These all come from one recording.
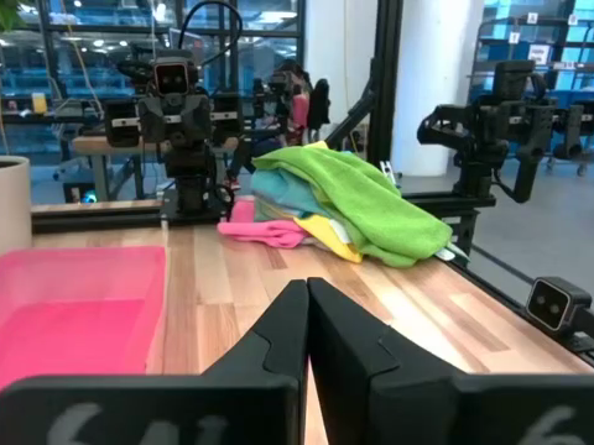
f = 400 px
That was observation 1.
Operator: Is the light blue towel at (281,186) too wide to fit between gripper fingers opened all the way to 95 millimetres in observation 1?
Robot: no
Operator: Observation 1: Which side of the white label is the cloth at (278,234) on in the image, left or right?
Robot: left
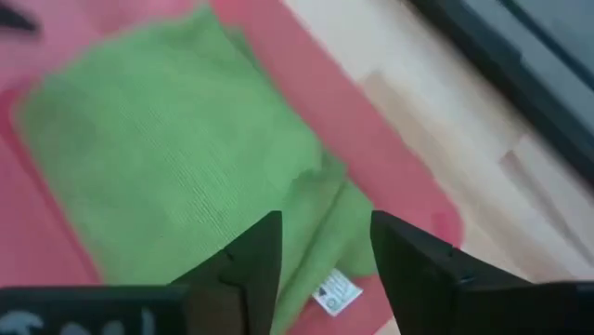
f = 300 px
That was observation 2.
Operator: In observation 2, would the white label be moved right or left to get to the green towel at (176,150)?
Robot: left
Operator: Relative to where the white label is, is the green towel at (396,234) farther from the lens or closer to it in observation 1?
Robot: closer
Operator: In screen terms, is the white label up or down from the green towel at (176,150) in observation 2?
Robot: down
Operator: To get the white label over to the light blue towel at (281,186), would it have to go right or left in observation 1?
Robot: left
